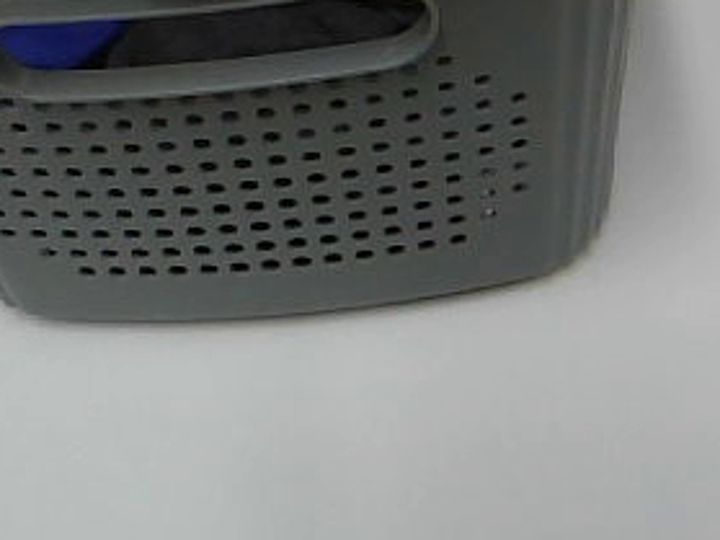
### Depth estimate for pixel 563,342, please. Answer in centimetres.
~43.0 cm

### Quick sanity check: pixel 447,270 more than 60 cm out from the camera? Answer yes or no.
no

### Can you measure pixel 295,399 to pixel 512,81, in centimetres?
~13.6 cm

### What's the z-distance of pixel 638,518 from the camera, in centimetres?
~38.9 cm

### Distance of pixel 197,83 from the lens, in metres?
~0.341 m

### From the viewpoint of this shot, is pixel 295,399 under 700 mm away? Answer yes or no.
yes

